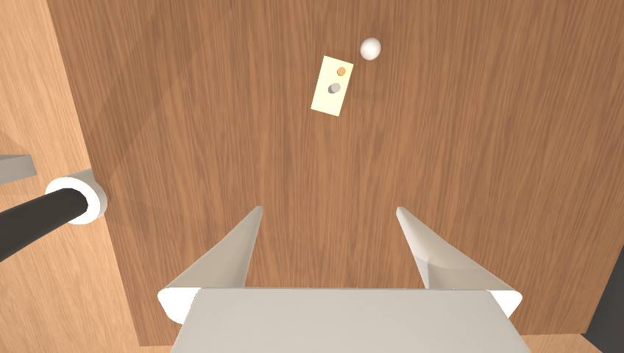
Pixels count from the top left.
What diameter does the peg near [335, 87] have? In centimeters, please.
1.3
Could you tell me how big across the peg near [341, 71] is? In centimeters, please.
1.2
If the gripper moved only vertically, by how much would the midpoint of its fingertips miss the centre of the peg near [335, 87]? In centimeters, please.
9.1
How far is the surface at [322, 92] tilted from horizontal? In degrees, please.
0
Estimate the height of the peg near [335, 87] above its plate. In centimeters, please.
5.2
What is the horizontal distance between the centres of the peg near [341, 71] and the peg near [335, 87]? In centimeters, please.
3.0
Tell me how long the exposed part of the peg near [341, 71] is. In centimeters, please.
1.0
